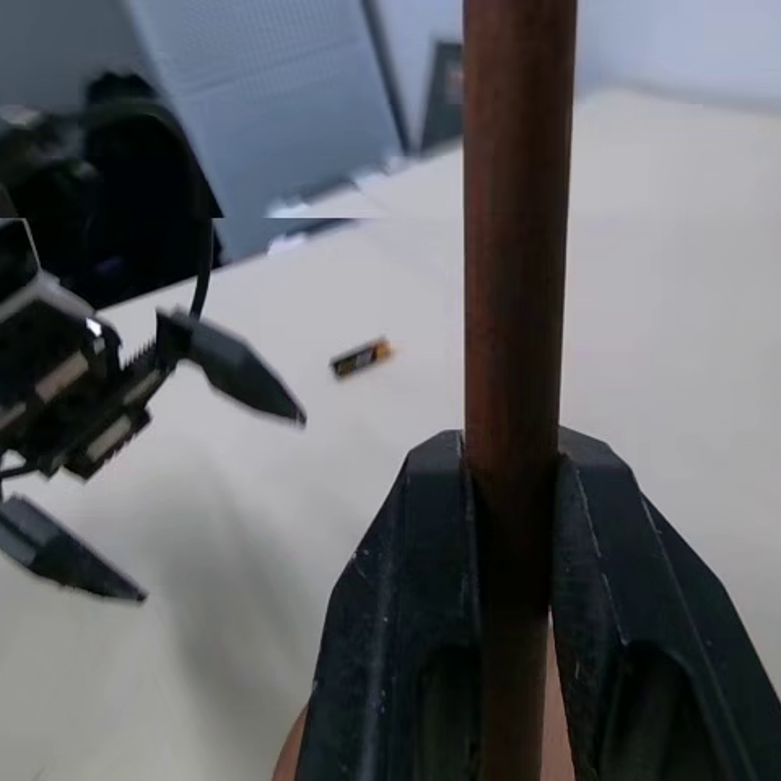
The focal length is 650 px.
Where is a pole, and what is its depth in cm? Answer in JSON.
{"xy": [519, 41], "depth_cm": 6.9}
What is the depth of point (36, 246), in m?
0.224
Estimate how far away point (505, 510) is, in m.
0.081
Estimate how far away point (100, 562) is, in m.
0.204
